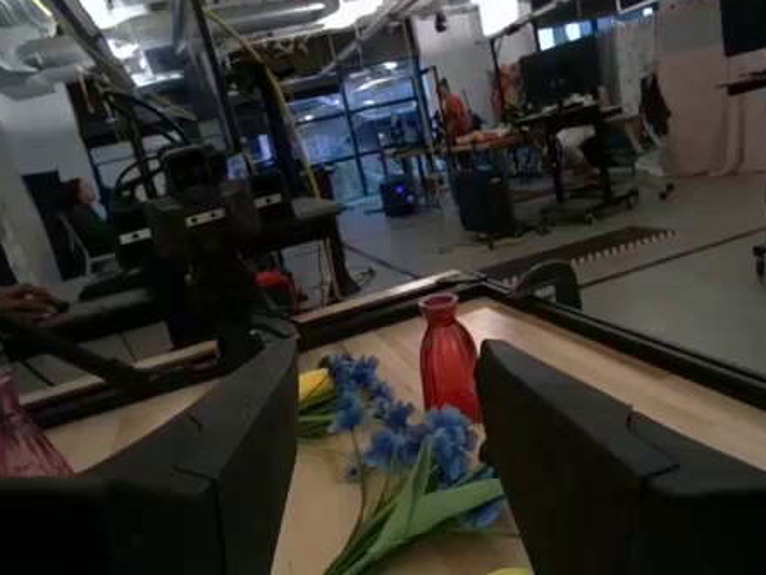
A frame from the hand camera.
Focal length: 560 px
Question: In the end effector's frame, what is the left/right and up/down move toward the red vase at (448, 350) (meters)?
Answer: right by 0.083, down by 0.185

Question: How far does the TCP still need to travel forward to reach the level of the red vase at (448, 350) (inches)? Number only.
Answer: 13.4

